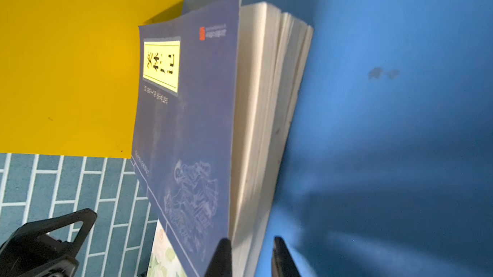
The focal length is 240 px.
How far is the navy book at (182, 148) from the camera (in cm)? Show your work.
Physical size ≈ 13.0 cm
Edge pixels: (177, 255), (189, 13)
Apparent size = √((189 - 177)² + (255 - 13)²) = 242 px
Distance from the camera = focal length · physical size / apparent size = 240 · 13.0 / 242 = 12.9 cm
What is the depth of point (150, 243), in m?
0.654
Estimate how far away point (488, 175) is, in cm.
6.2
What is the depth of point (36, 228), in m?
0.243
